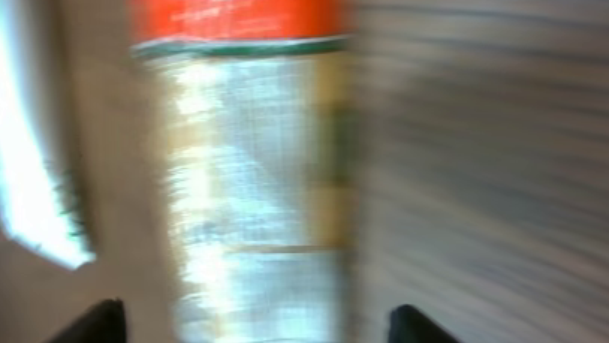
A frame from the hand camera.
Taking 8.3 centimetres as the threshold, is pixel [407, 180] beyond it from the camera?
Yes.
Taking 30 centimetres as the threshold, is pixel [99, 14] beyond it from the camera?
No.
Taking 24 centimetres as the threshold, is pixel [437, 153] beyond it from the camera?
No.
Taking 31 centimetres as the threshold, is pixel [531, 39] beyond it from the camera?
No.
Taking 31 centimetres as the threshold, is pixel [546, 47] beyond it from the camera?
No.
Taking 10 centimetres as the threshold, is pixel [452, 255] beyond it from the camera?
Yes.
